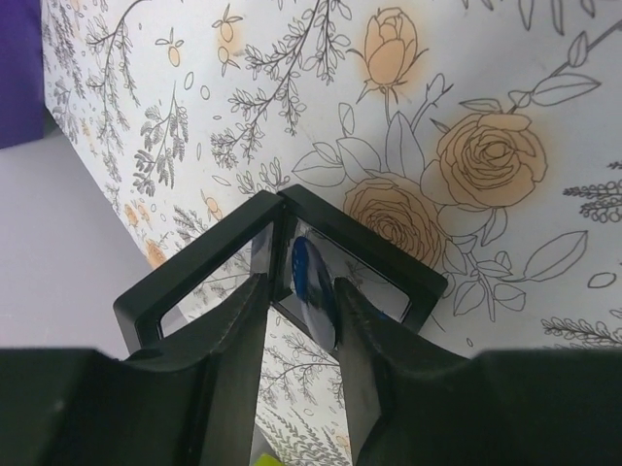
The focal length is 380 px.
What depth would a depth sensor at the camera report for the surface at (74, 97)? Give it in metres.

about 0.262 m

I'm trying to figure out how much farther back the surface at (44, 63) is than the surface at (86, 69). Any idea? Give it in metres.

about 0.041 m

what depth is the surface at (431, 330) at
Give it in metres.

about 0.138 m

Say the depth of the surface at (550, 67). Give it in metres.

about 0.080 m

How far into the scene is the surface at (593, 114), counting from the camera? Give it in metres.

about 0.079 m

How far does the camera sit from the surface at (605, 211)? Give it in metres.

about 0.085 m

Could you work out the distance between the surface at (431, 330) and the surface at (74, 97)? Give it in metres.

about 0.274 m

